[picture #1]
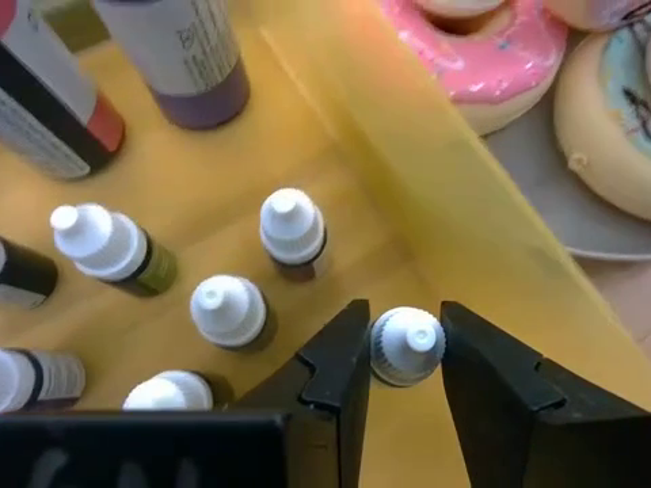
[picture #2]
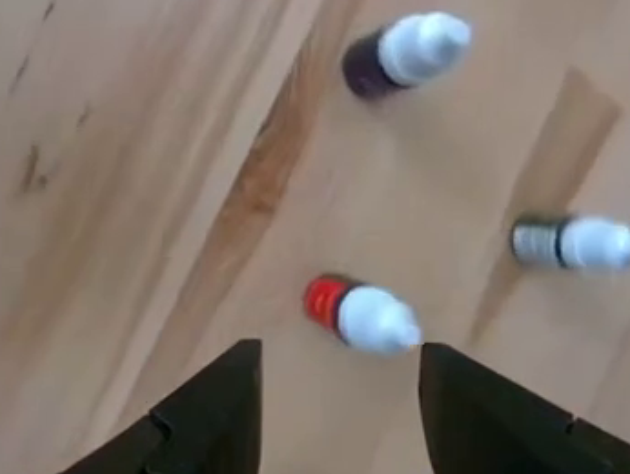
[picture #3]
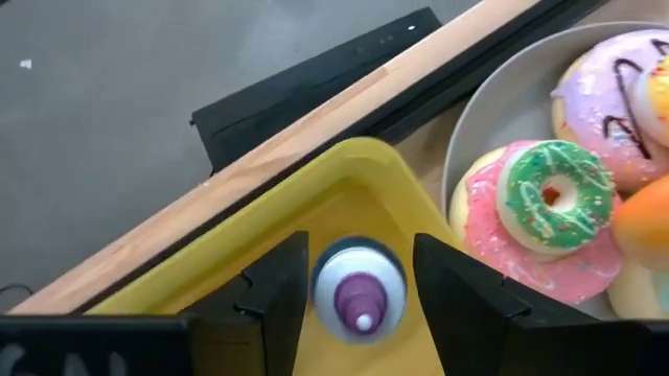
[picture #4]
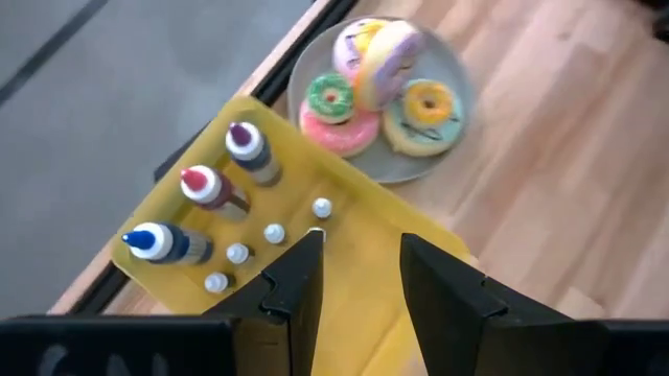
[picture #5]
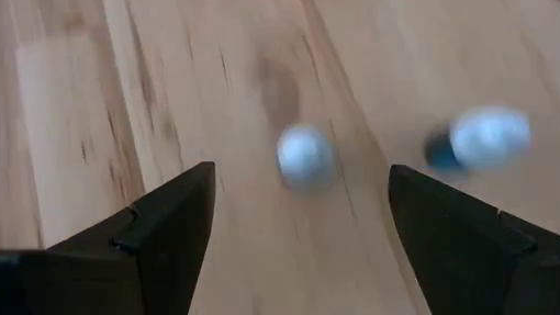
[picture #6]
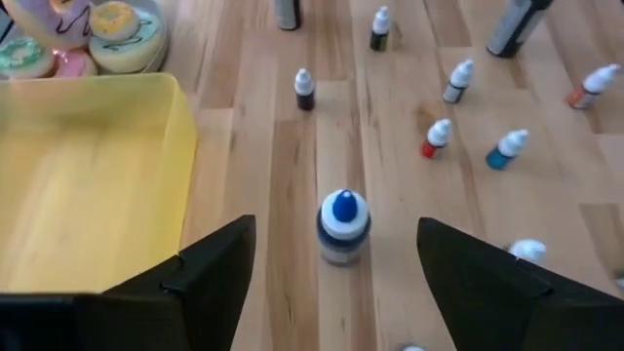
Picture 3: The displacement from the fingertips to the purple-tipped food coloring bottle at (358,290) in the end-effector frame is 0.2 inches to the left, 0.0 inches down and 0.8 inches back.
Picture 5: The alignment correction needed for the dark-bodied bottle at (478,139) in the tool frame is 2.0 inches to the right and 0.5 inches up.
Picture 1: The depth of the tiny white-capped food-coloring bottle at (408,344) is 3.5 inches.
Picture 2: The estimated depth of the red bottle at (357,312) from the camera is 6.3 inches.
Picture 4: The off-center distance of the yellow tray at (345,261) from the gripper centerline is 0.1 inches to the left.
